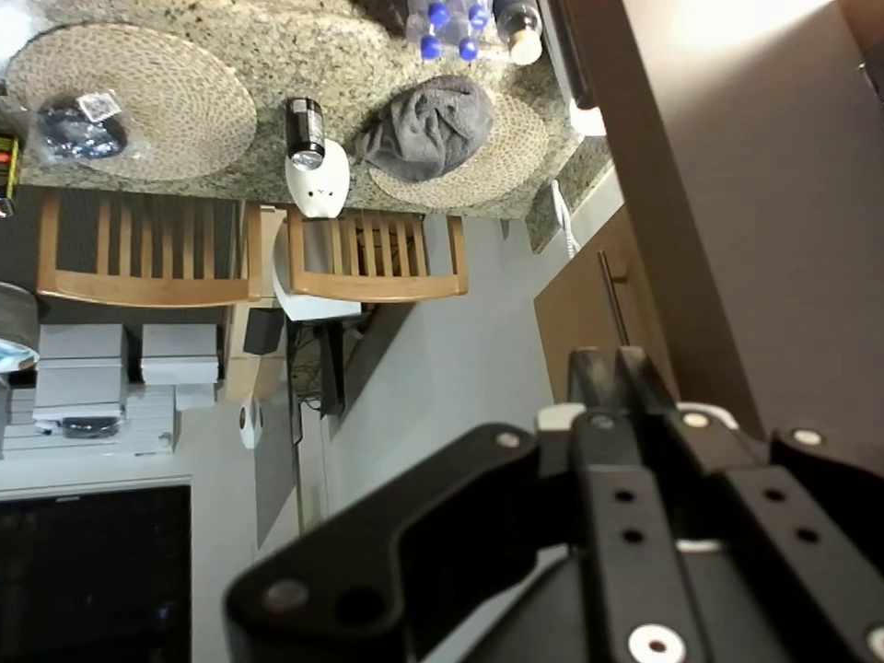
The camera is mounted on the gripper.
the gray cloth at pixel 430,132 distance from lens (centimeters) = 124.7
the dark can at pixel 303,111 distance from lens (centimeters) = 119.2
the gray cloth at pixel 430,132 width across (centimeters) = 18.2
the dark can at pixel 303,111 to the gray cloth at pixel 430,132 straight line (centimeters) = 22.7
